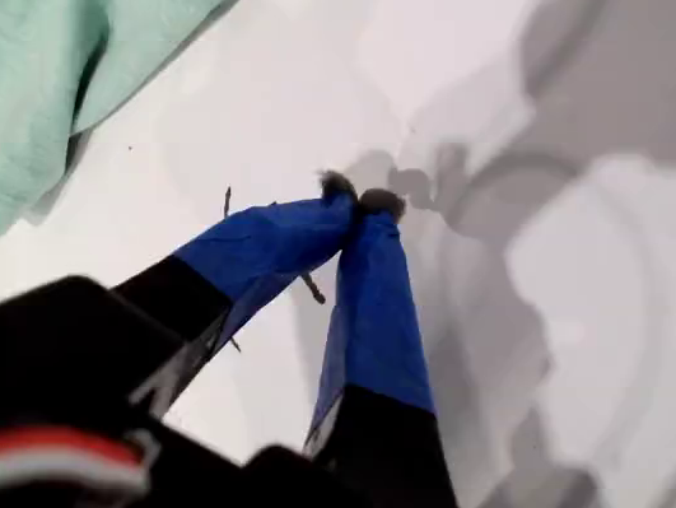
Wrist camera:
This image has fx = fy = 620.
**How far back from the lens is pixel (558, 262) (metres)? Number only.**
0.167

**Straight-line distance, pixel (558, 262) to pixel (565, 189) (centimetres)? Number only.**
2.0

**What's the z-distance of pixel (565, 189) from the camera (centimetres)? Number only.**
16.4

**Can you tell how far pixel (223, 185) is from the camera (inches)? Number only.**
8.7

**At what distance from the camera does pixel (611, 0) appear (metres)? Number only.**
0.154

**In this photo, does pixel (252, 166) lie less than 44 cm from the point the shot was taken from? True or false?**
True.

